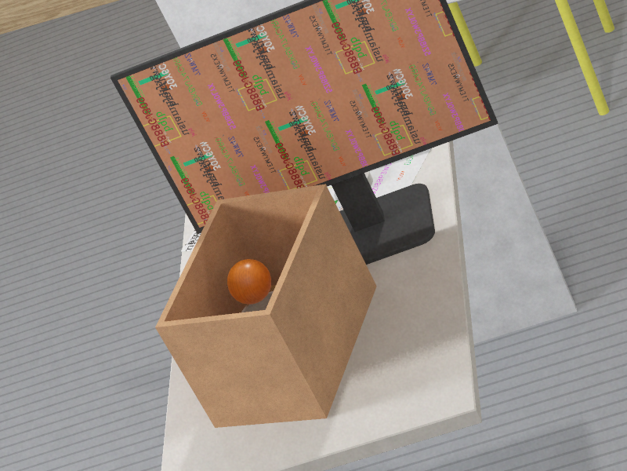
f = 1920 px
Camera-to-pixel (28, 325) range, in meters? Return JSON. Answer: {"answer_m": 5.20}
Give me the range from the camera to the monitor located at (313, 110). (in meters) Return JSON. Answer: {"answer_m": 3.12}
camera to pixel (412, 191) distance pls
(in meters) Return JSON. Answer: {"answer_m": 3.30}
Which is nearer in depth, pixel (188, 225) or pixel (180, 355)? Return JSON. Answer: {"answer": "pixel (180, 355)"}
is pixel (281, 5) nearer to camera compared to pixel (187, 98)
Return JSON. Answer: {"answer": false}
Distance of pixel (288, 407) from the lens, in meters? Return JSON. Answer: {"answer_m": 2.95}
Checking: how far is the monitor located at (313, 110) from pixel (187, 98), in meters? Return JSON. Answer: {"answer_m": 0.20}
